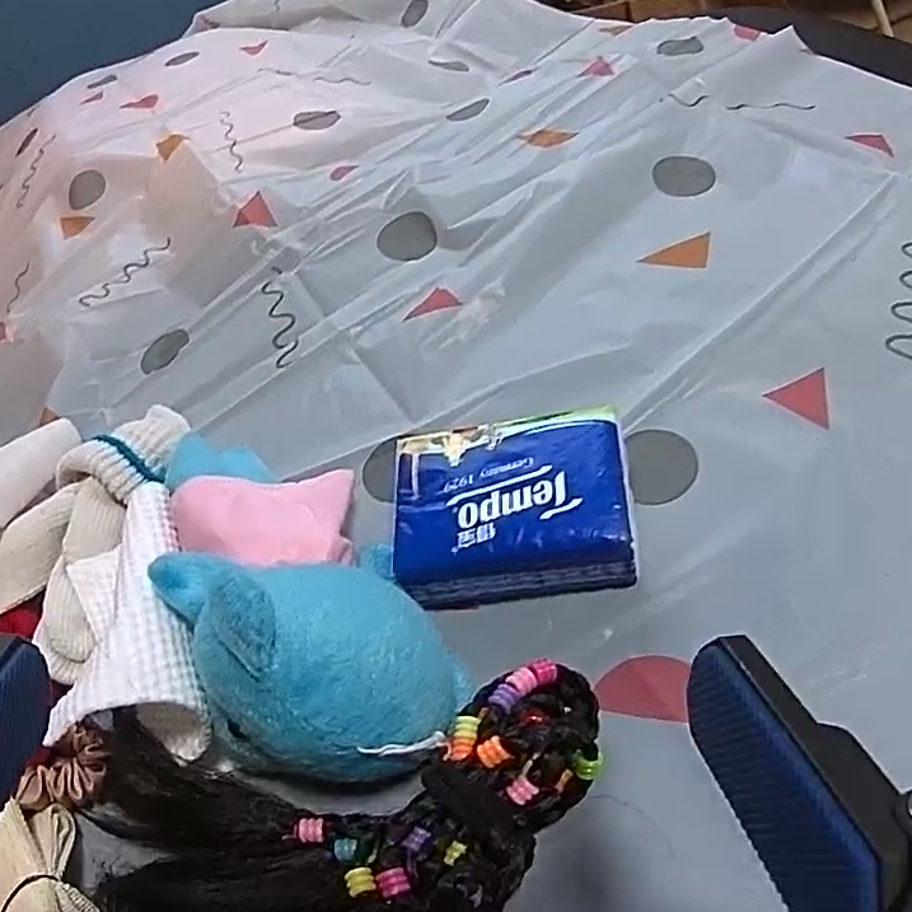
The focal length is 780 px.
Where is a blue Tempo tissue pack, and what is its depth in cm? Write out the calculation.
Location: (513, 513)
Endpoints: (393, 526), (631, 495)
Size in the image = sqrt((631 - 393)^2 + (526 - 495)^2) = 240 px
Physical size ≈ 7.2 cm
Depth = focal length * physical size / size in the image = 780 * 7.2 / 240 = 23.4 cm
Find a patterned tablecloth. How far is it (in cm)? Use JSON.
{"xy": [831, 233], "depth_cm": 28.1}
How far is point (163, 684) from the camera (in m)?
0.197
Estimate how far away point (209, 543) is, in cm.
23.2
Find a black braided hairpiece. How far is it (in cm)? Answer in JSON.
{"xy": [386, 843], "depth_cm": 16.5}
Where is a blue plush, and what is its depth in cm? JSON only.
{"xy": [322, 653], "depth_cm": 17.8}
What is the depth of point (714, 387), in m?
0.259
